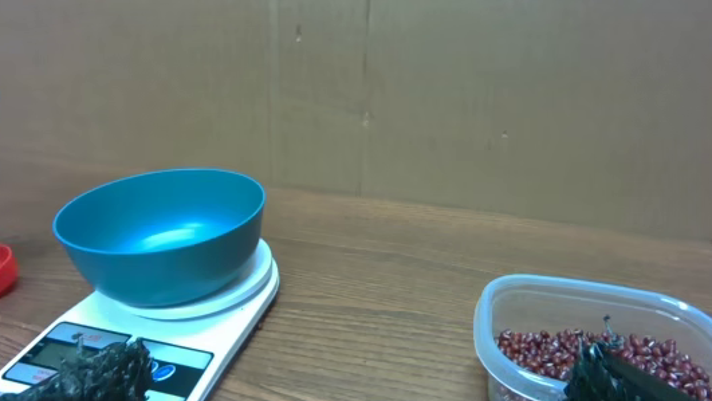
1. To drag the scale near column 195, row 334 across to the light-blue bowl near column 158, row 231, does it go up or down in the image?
Up
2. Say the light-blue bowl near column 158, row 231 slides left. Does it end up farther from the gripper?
Yes
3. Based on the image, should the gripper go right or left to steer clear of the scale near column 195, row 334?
Right
